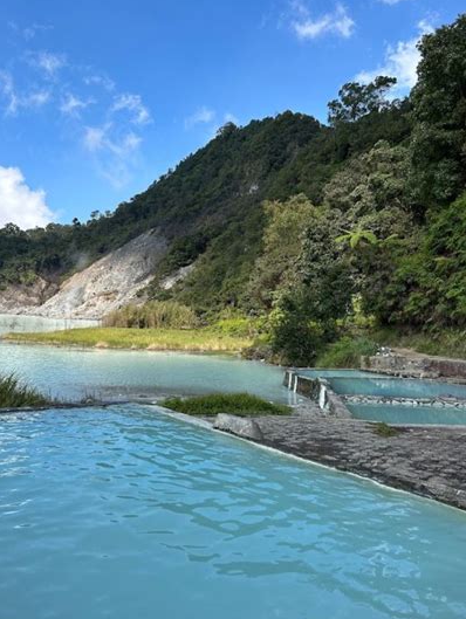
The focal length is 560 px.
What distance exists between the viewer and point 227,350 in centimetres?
3177

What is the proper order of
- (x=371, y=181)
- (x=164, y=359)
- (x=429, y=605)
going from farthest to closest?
(x=371, y=181)
(x=164, y=359)
(x=429, y=605)

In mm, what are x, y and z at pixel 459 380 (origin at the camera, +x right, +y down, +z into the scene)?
(6114, 1920, 15271)

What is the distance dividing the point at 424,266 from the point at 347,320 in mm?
5552

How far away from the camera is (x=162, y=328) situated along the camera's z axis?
138 feet

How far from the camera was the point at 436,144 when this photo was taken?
73.2 ft

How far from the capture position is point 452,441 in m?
7.86

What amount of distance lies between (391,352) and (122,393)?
9.51m

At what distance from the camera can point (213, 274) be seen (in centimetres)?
6020

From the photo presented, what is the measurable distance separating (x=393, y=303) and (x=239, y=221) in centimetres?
5305

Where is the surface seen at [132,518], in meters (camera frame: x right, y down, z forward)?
(-0.88, 1.84, 4.95)

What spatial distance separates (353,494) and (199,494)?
1.55 metres

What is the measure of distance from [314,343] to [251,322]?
1624 centimetres

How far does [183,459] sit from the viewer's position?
6.90 m

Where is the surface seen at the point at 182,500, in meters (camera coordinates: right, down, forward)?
(-0.50, 1.86, 5.50)

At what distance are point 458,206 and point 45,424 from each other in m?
17.7

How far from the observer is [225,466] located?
6.63 meters

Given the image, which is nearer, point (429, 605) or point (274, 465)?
point (429, 605)

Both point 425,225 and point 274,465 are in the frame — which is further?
point 425,225

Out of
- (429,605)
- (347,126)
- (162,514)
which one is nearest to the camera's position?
(429,605)

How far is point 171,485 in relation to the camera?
5940 mm

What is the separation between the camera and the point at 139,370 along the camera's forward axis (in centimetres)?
2136
